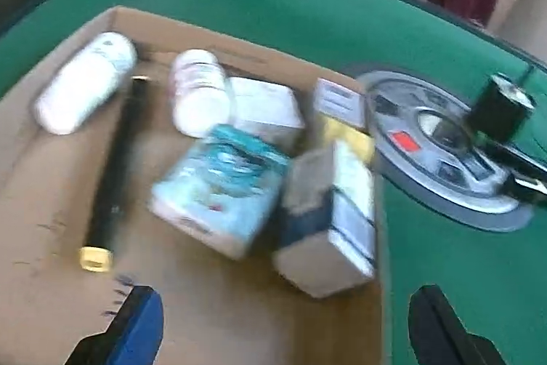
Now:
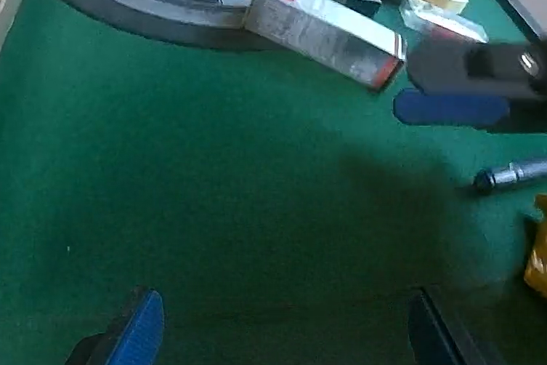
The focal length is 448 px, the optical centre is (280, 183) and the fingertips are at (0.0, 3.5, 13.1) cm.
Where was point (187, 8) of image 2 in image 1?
[451, 189]
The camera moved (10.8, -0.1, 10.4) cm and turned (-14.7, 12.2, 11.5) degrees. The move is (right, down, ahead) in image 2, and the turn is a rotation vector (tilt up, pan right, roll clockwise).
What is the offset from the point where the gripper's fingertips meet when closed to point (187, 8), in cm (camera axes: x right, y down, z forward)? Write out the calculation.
Same point in image 1: (451, 189)
Lens distortion: too large to triangulate
Depth by eye ≈ 24.2 cm
Right of the camera ≈ -5.4 cm
Down from the camera ≈ -10.2 cm
From the fingertips = (right, down, depth) − fingertips = (-5.4, -10.2, 24.2) − (0.0, 3.5, 13.1) = (-5.4, -13.7, 11.1) cm
Between the fingers? no
